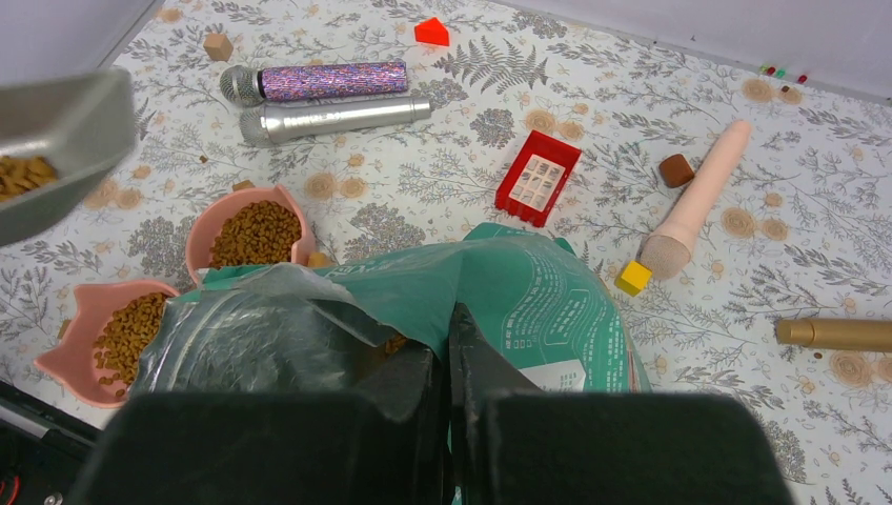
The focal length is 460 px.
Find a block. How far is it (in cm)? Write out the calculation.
Location: (431, 34)
Edge pixels: (414, 31), (448, 31)
Apparent size = 448 - 414 = 34 px
True size ≈ 4.7 cm
Depth = focal length * true size / apparent size = 460 * 4.7 / 34 = 63.6 cm
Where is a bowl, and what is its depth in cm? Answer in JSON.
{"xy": [66, 362], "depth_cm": 43.3}
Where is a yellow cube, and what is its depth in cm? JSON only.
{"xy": [633, 279], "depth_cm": 47.6}
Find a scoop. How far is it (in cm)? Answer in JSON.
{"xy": [667, 253], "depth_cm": 47.1}
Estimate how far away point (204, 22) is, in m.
0.67
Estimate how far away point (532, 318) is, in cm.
18.5
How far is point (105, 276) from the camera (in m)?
0.52
